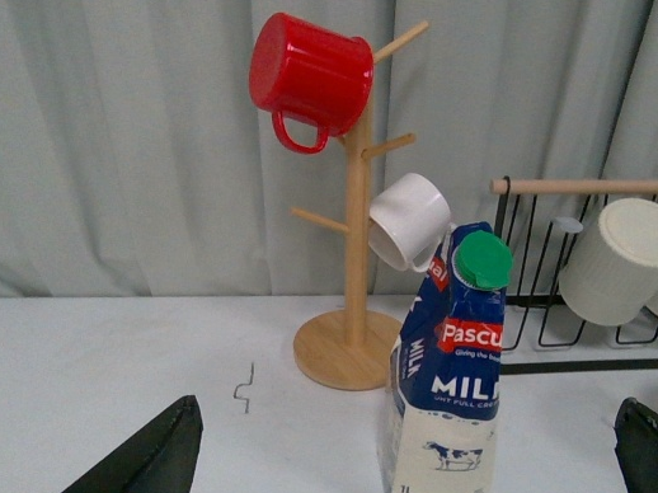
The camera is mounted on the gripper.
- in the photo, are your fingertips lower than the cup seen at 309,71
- yes
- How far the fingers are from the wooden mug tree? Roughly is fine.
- roughly 420 millimetres
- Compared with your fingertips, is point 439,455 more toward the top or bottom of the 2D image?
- bottom
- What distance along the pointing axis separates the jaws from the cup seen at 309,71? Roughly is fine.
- roughly 293 millimetres
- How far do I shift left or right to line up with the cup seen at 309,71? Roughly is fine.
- 38 millimetres left
